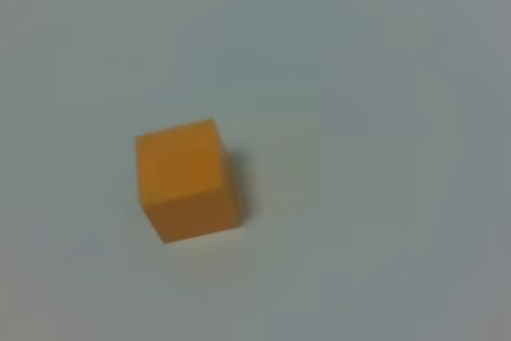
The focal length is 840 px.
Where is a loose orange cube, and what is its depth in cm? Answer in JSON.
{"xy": [187, 181], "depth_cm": 38.1}
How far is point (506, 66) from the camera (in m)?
0.438
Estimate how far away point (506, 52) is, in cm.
44.4
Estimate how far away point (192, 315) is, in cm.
38.2
